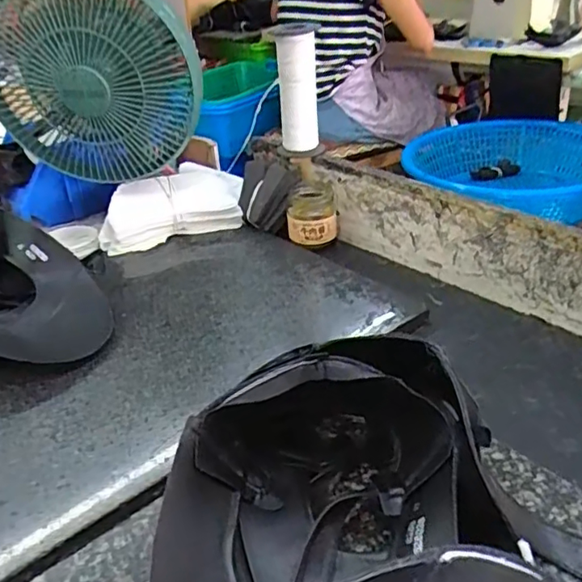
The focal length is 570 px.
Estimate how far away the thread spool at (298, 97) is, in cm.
67.8
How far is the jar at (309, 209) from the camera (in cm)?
69.8
